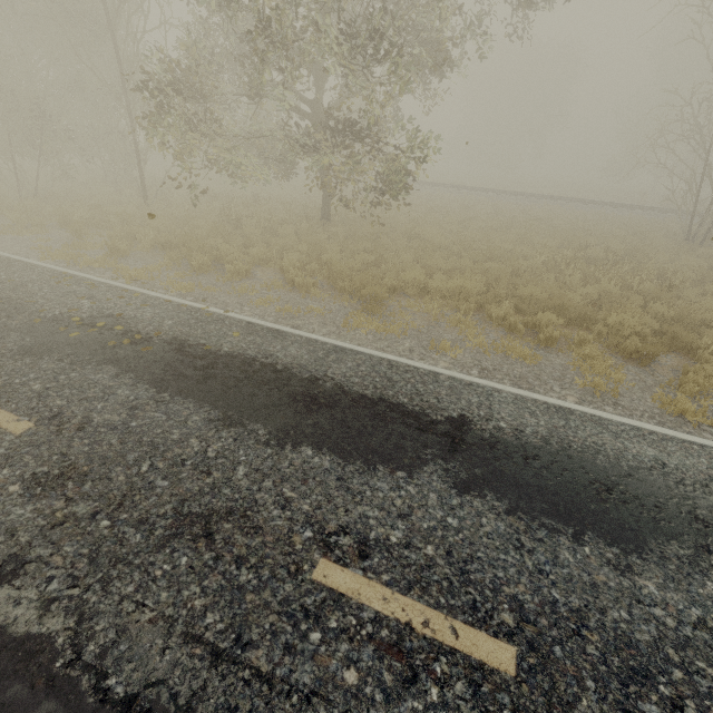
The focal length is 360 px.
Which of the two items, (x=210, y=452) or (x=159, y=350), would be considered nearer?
(x=210, y=452)

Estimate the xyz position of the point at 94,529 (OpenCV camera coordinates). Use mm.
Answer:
(-2173, 1435, 2953)

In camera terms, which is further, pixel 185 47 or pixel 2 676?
pixel 185 47

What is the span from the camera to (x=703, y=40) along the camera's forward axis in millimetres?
14312

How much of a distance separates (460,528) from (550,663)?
1.03 meters

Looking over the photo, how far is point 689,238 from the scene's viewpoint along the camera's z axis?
17.0 meters

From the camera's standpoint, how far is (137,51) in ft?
40.4

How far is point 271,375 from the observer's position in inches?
200

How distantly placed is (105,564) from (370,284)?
690cm

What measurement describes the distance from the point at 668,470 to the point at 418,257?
904 cm

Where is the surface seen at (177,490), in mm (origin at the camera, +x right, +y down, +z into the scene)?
(-1666, 1251, 3322)

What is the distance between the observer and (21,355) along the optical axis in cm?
498

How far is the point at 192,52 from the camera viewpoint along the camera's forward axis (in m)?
9.24

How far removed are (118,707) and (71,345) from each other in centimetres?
484

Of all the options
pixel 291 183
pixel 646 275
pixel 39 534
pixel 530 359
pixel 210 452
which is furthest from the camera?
pixel 291 183

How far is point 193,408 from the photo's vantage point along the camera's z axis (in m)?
4.33

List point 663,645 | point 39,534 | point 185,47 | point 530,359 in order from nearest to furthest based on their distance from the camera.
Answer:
point 663,645, point 39,534, point 530,359, point 185,47

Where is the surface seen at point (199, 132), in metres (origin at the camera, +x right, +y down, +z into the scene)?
(-4.85, -6.96, 11.05)

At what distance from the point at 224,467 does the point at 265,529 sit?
86 centimetres

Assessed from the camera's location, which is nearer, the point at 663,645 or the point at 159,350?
the point at 663,645

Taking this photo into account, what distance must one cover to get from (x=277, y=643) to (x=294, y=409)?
2449 mm

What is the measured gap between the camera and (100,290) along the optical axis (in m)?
7.31

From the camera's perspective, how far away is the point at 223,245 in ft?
31.9
